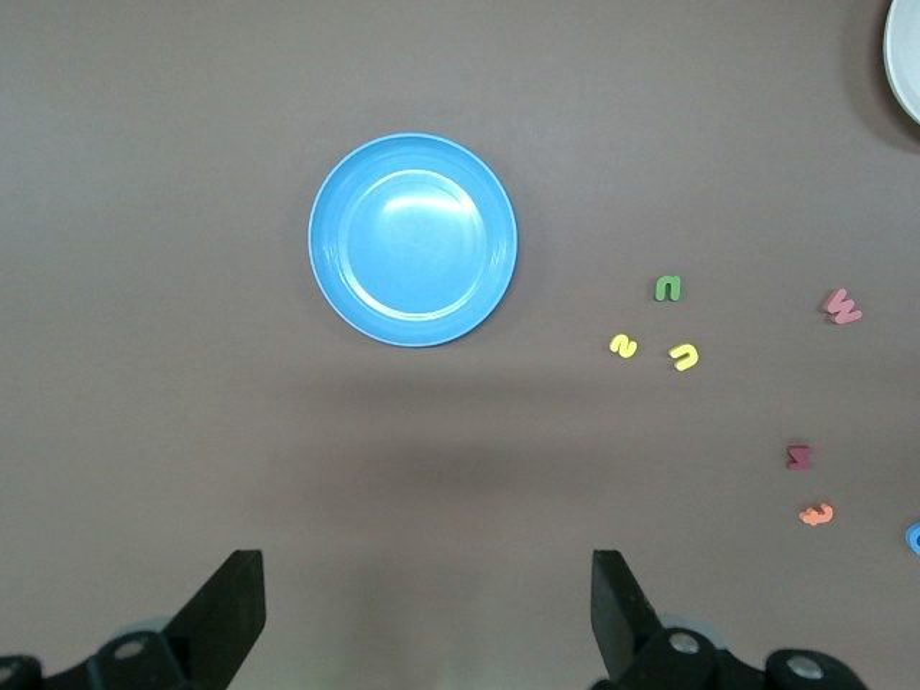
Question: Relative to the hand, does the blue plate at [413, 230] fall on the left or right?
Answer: Left.

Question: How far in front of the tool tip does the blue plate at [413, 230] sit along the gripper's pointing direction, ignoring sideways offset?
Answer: 0.389 m.

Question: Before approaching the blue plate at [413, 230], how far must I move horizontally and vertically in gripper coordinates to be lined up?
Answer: Left 0.040 m / up 0.145 m.

